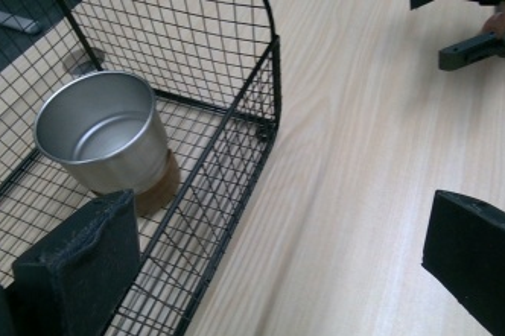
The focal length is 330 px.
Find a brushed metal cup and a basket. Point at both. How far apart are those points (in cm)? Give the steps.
Brushed metal cup: pixel (99, 131), depth ≈ 26.0 cm
Basket: pixel (206, 96), depth ≈ 34.1 cm
Difference across the image ≈ 8.7 cm
Depth difference = 34.1 - 26.0 = 8.1 cm
Total distance = √(difference across the image² + depth difference²) = √(8.7² + 8.1²) = 11.9 cm
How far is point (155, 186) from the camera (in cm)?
24.1
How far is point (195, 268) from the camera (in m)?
0.246
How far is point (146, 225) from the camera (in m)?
0.269
